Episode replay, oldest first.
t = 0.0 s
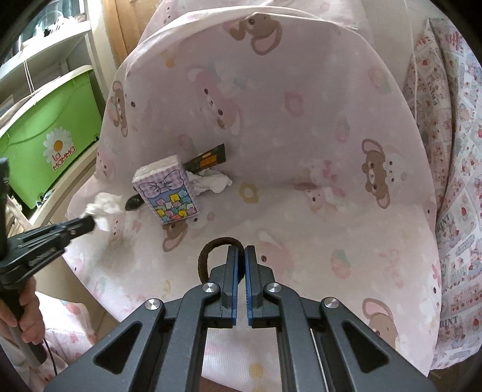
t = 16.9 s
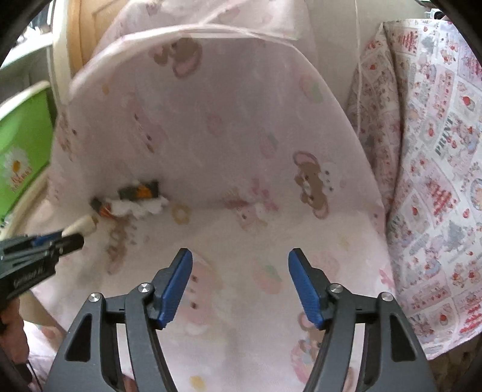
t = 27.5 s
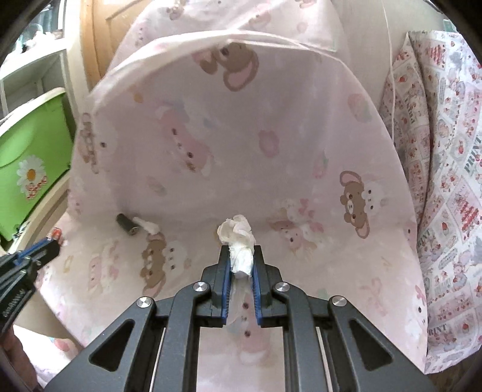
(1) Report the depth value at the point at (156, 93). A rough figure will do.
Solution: About 6in.
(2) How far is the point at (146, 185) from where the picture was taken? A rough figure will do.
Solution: It's roughly 9in from the lens.
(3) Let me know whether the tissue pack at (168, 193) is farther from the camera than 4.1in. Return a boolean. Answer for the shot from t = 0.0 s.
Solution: true
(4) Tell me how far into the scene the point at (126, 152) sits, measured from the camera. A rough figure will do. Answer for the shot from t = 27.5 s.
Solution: Looks like 7in.
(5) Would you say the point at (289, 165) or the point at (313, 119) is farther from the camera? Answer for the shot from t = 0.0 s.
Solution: The point at (289, 165) is more distant.
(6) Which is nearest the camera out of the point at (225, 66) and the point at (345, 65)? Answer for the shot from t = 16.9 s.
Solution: The closer one is the point at (225, 66).
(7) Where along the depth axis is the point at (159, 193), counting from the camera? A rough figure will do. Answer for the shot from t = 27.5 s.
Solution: Roughly 9in.
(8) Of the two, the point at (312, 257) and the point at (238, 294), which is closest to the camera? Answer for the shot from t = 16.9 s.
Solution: That would be the point at (238, 294).
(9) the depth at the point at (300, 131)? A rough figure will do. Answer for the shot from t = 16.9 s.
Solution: Around 7in.
